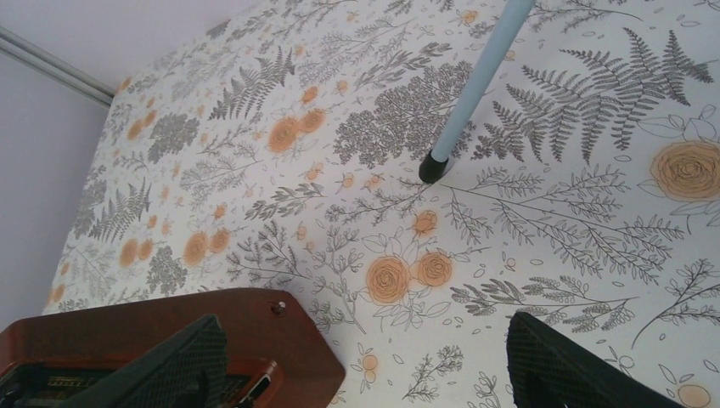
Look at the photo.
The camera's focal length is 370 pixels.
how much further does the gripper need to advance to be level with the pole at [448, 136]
Estimated 7.5 in.
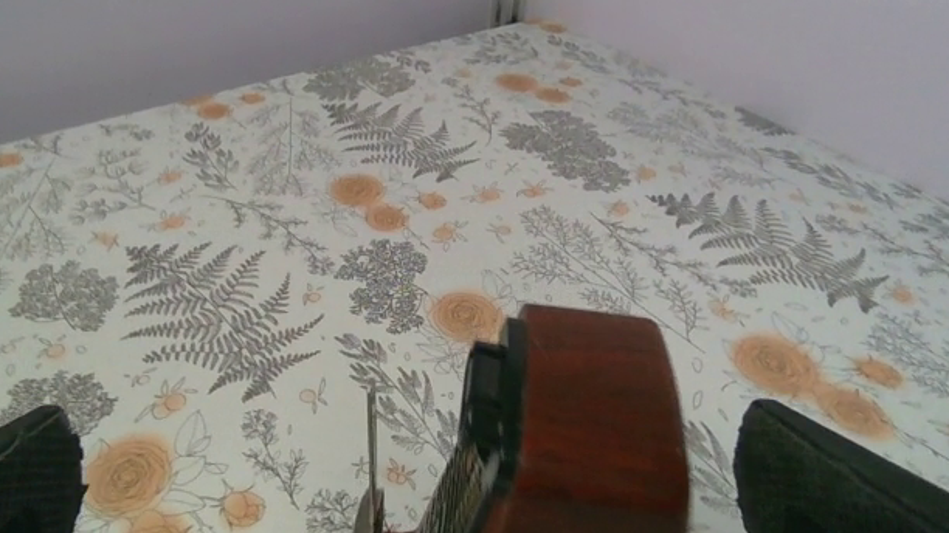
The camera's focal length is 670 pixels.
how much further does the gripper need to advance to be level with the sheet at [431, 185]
Estimated 15.4 in.
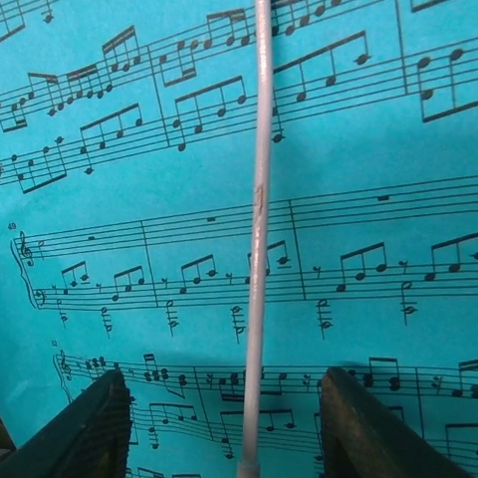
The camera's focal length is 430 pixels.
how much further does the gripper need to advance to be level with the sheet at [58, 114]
Estimated 1.2 in.
